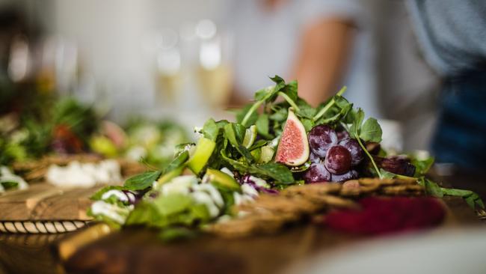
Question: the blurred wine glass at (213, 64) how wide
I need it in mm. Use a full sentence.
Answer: The breadth of the blurred wine glass at (213, 64) is about 63 mm.

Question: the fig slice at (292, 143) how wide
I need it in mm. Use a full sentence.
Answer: The breadth of the fig slice at (292, 143) is about 22 mm.

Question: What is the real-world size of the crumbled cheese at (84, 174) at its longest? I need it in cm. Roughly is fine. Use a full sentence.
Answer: Judging from the image, the crumbled cheese at (84, 174) is about 8 cm long.

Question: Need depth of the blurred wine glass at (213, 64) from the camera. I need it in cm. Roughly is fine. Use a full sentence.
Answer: Looking through the camera, the blurred wine glass at (213, 64) is about 128 cm away.

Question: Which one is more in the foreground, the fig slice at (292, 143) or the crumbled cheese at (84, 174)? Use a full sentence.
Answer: In the depth comparison of the fig slice at (292, 143) and the crumbled cheese at (84, 174), the closer one is the fig slice.

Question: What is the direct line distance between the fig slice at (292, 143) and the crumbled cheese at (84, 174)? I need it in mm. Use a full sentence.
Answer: As the crow flies, the fig slice at (292, 143) to the crumbled cheese at (84, 174) is 258 mm.

